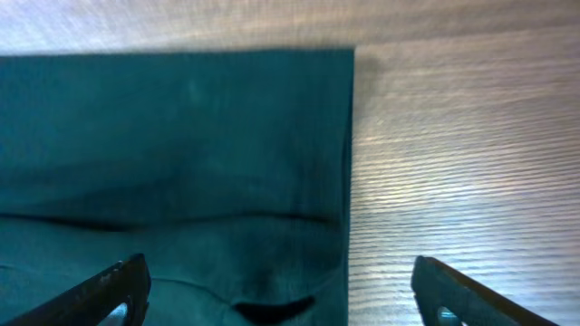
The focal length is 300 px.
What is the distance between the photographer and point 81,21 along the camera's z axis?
18.0cm

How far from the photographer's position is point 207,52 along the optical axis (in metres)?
0.171

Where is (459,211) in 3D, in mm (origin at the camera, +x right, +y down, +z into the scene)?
(90, 26, 153)

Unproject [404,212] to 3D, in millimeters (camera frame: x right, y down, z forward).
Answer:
(62, 27, 155)

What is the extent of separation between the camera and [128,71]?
0.175 m

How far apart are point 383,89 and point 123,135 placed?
5.98 inches

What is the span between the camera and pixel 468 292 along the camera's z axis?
0.069 meters

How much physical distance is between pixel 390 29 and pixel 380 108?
0.044 meters

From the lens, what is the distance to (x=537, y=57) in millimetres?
152

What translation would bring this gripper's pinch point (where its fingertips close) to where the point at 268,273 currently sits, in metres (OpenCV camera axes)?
(-0.010, 0.026, 0.066)

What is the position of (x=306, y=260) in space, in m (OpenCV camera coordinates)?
(0.011, 0.053, 0.159)

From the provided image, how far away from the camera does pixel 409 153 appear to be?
0.157 metres

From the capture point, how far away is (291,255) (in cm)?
16.0

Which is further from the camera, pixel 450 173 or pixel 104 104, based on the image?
pixel 104 104

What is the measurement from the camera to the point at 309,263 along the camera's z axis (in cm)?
15.9

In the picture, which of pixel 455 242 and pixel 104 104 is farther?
pixel 104 104

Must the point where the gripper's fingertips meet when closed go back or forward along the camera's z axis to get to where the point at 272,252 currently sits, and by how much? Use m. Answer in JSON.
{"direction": "forward", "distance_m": 0.067}

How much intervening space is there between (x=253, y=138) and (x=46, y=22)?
5.98 inches

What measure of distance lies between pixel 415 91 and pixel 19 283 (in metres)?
0.257

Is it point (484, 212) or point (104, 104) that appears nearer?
point (484, 212)

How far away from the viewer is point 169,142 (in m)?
0.170

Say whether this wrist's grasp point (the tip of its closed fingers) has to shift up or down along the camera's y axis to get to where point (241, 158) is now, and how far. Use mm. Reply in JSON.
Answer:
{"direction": "up", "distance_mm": 37}

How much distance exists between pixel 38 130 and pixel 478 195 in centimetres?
25.7

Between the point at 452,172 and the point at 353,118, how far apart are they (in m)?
0.059

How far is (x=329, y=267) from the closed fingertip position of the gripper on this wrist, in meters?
0.071
